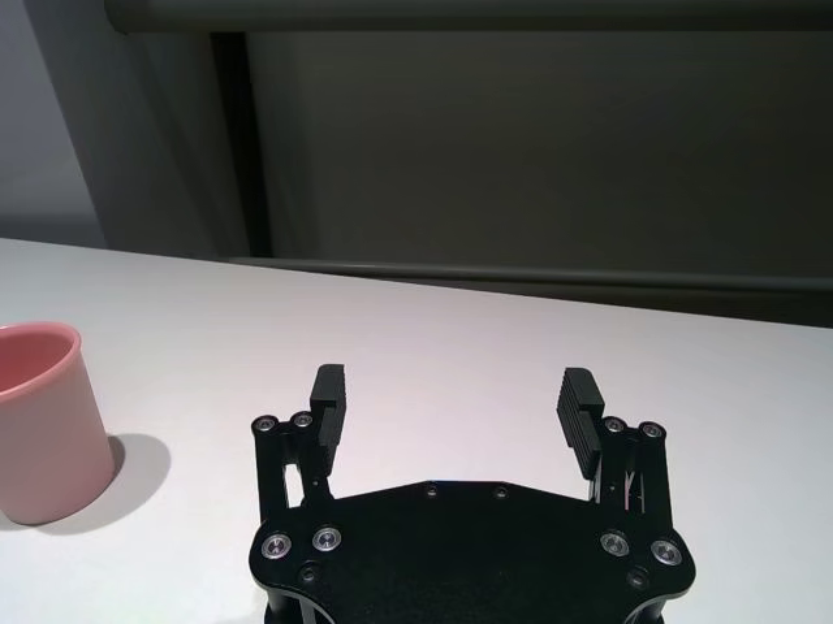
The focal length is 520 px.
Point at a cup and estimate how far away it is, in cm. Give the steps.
Position in the image: (56, 455)
Endpoints: (57, 323), (57, 519)
Apparent size = 519 - 323 = 196 px
Physical size ≈ 10.3 cm
Distance = focal length × physical size / apparent size = 520 × 10.3 / 196 = 27.3 cm
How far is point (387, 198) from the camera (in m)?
0.929
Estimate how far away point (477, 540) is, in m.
0.106
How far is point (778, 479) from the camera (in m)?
0.288
